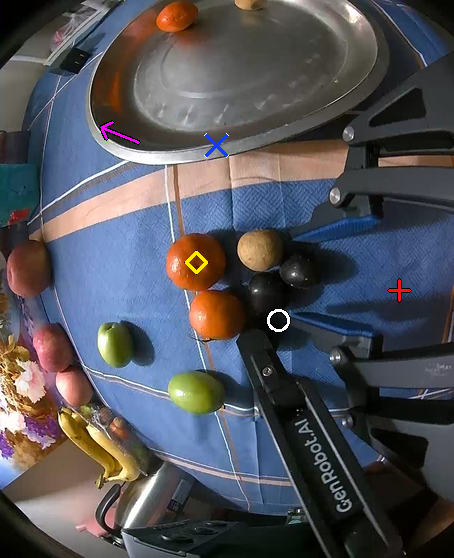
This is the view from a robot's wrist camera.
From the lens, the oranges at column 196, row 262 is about 4.6 inches away.
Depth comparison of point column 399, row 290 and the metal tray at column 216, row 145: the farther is point column 399, row 290.
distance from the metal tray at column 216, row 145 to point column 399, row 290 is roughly 5.6 inches
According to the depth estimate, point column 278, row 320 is 5.7 inches from the camera.
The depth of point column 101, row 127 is 4.0 inches.
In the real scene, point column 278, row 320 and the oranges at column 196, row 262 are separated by 2.7 inches, point to point.
